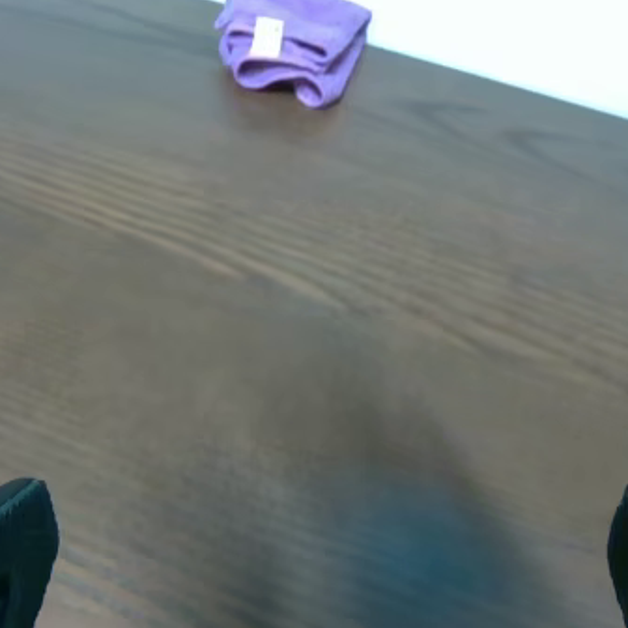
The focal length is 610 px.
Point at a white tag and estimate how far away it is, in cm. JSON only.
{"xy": [268, 32], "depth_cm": 46.1}
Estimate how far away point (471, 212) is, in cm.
42.5
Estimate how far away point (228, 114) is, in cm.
45.7
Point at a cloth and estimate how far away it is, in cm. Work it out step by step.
Location: (326, 23)
Edge pixels: (221, 12), (354, 68)
Apparent size = √((354 - 221)² + (68 - 12)²) = 144 px
True size ≈ 11.8 cm
Distance from the camera = focal length × true size / apparent size = 610 × 11.8 / 144 = 50.0 cm
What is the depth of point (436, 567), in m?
0.251
